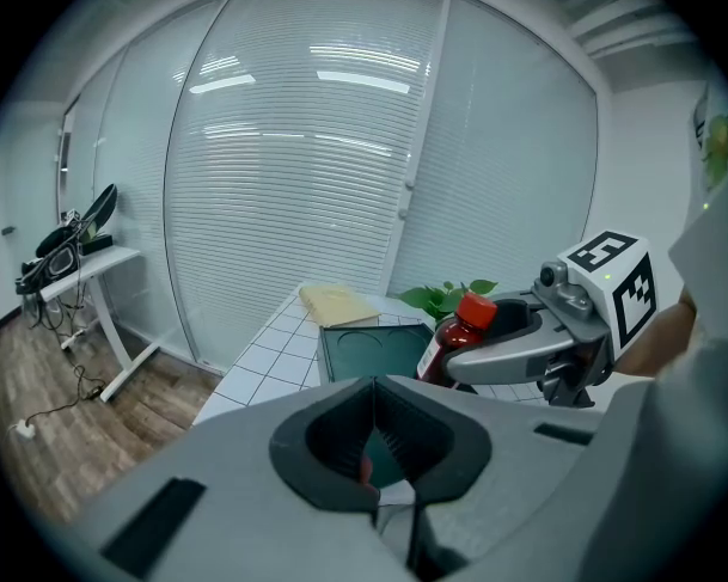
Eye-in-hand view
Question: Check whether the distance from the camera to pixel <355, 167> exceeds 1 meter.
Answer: No

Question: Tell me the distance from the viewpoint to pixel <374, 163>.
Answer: Approximately 0.558 meters

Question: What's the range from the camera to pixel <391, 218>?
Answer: Approximately 0.636 meters

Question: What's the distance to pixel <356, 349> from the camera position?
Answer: Approximately 0.313 meters

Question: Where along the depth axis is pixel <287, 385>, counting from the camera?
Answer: Approximately 0.284 meters

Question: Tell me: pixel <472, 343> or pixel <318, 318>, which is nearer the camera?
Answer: Pixel <472, 343>

